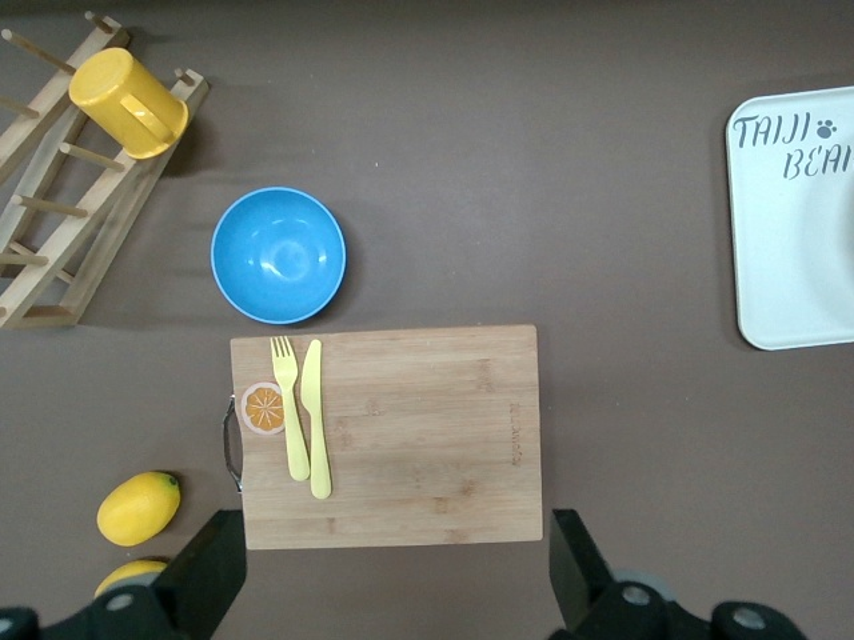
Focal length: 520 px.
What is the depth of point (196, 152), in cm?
55.6
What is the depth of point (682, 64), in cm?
53.9
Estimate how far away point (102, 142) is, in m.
0.56
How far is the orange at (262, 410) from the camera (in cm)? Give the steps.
True span ≈ 5.5 cm
Endpoints: (262, 383), (262, 434)
Apparent span = 434 - 383 = 51 px
Distance from the camera = focal length * true span / apparent span = 520 * 5.5 / 51 = 56.1 cm
